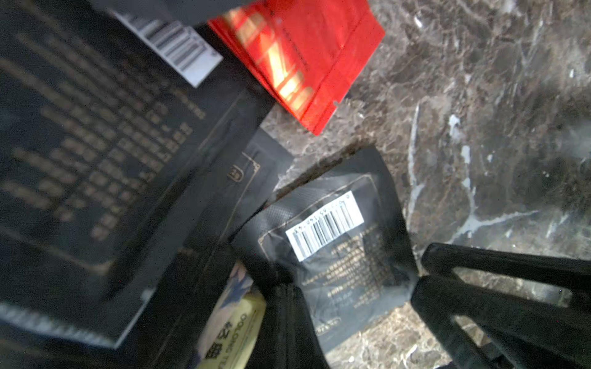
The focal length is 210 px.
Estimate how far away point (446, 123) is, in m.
0.122
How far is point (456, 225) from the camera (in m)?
0.143
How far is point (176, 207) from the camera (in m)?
0.061
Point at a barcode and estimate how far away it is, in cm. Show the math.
Location: (337, 217)
Edge pixels: (291, 246), (357, 205)
Size in pixels = sqrt((357 - 291)^2 + (246 - 205)^2) = 78 px
True size: about 3.4 cm
Depth = focal length * true size / size in pixels = 210 * 3.4 / 78 = 9.2 cm
